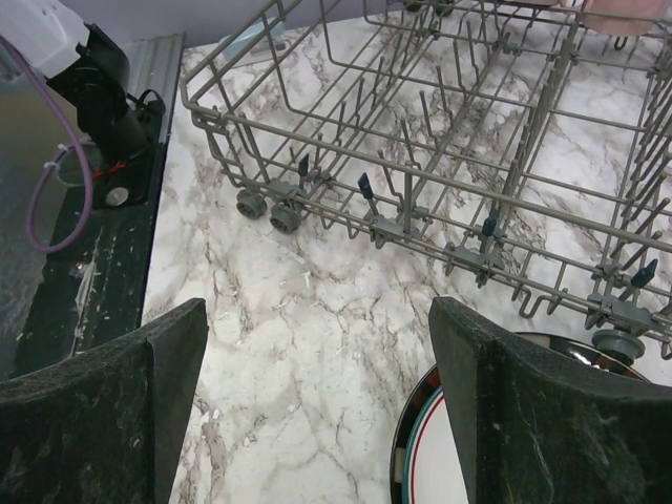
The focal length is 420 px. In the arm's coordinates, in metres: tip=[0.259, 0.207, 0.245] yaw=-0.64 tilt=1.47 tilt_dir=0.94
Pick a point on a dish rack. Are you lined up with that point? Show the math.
Dish rack: pixel (465, 141)
Spot straight below the gripper: (354, 431)
Error right in the image ~ 0.149 m
Error up in the image ~ 0.327 m
Image right, in the arm's axes = (cos(yaw), sin(yaw)) = (cos(-0.64), sin(-0.64)) = (0.802, -0.597)
Image up, in the arm's axes = (-sin(yaw), cos(yaw)) = (0.597, 0.802)
Move = error right * image right + error up * image up = 0.149 * (0.802, -0.597) + 0.327 * (0.597, 0.802) = (0.315, 0.173) m
Goal = tip + move = (0.259, 0.207) + (0.315, 0.173) = (0.574, 0.380) m
Distance to move = sqrt(0.315**2 + 0.173**2) = 0.359 m
Lined up (within 0.02 m)? 0.359 >= 0.02, so no
